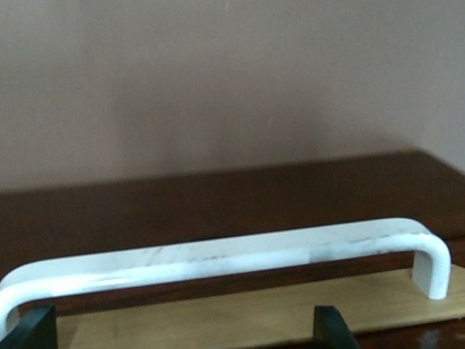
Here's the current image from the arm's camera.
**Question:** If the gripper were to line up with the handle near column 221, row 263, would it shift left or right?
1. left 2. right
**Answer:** 2. right

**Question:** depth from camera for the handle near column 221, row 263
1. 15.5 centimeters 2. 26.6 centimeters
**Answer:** 1. 15.5 centimeters

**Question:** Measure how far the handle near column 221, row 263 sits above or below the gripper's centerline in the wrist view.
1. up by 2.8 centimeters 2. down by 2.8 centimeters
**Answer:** 1. up by 2.8 centimeters

